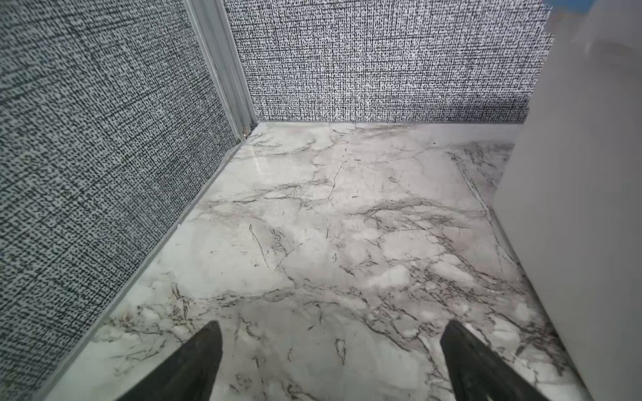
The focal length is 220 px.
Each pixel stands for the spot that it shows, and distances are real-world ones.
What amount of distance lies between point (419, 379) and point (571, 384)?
97 mm

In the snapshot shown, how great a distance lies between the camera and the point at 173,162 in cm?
33.9

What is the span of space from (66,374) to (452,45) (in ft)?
1.86

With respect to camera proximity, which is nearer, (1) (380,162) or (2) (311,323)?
(2) (311,323)

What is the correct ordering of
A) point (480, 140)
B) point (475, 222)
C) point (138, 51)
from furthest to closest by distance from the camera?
point (480, 140), point (138, 51), point (475, 222)

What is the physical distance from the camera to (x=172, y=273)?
225 millimetres

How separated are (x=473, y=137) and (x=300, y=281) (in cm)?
32.8

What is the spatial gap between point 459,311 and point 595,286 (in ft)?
0.26

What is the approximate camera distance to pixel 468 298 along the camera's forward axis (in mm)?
186

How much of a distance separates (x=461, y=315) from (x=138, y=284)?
295 mm

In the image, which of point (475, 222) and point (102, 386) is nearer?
point (102, 386)

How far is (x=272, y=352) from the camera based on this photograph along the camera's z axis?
0.561 feet

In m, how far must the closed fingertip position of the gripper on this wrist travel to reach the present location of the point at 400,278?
0.13

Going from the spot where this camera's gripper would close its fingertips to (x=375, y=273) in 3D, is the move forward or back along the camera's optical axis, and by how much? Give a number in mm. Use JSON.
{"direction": "forward", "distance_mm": 113}

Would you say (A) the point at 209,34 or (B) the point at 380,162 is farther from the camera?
(A) the point at 209,34

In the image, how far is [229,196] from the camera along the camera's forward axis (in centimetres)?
29.6

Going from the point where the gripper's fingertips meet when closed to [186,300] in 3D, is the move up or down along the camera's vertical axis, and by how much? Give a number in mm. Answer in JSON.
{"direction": "down", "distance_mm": 30}

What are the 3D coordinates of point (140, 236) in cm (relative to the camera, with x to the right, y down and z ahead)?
(-25.2, 3.8, 29.7)

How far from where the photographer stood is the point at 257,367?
0.542 feet

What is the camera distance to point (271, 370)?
0.536ft

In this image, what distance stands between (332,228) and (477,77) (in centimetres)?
35.5

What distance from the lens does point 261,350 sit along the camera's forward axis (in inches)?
6.78

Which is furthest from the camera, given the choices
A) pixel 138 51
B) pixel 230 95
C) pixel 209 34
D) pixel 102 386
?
pixel 230 95

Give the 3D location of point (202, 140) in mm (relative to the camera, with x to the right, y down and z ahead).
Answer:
(-225, -108, 394)

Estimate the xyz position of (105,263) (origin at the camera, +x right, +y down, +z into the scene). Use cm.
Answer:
(-26.1, 6.2, 25.9)

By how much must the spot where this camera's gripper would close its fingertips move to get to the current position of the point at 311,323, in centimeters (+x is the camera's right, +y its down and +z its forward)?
(-1.5, 3.9, 8.9)

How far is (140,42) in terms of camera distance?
283 mm
